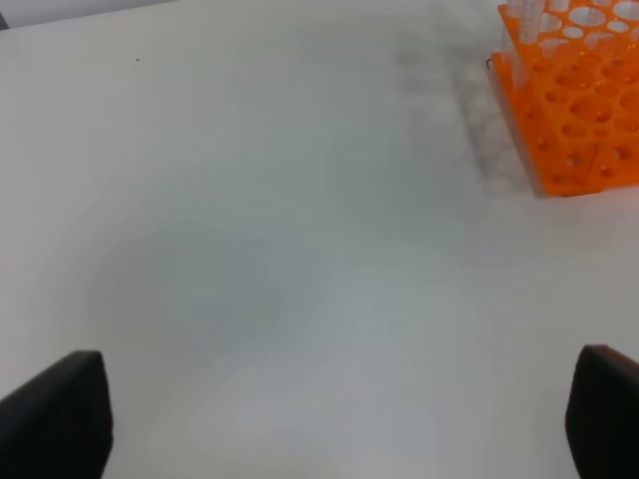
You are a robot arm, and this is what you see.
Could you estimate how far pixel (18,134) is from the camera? approximately 0.453m
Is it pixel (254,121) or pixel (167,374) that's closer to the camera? pixel (167,374)
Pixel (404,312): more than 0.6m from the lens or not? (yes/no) no
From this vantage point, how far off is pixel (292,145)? approximately 0.436m
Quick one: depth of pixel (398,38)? approximately 0.515m
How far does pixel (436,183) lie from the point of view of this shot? approximately 0.406m
